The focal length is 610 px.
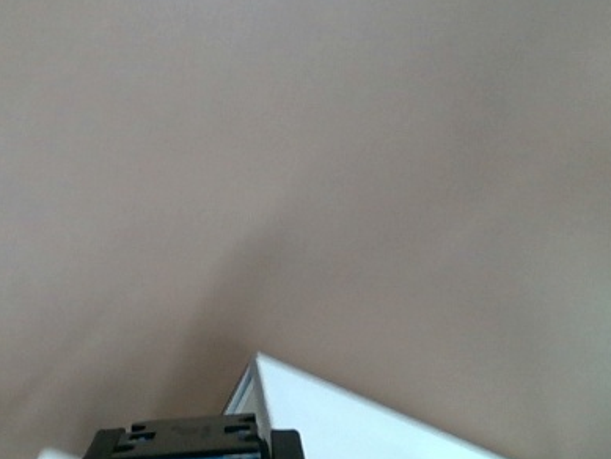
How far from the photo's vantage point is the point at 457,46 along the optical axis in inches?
19.91

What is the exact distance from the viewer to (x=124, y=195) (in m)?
0.484

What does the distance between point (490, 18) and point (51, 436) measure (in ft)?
1.690

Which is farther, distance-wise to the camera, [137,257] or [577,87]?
[577,87]

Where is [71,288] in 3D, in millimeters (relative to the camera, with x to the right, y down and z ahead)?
(-197, 50, 493)

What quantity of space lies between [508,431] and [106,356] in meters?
0.386

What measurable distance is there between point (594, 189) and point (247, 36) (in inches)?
12.88

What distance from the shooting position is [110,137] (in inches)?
18.59

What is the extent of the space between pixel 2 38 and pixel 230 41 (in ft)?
0.572

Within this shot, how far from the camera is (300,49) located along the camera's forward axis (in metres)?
0.484

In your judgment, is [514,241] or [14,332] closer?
[14,332]

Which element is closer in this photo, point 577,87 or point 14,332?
point 14,332

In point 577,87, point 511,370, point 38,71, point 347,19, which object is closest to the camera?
point 38,71

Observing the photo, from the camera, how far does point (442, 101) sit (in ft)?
1.686

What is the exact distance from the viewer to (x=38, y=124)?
46.0 cm

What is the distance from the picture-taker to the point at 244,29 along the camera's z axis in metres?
0.472

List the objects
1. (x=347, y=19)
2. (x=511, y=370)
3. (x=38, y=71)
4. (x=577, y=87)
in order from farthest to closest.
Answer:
(x=511, y=370) > (x=577, y=87) > (x=347, y=19) > (x=38, y=71)

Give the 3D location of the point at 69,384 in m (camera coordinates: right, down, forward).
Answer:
(-0.207, 0.136, 0.511)

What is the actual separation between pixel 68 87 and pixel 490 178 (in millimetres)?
356

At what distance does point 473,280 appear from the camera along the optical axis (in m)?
0.557

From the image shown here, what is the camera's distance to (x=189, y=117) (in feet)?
1.575

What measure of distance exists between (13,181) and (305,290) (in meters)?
0.259

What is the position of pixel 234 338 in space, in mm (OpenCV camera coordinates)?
(-63, 96, 529)
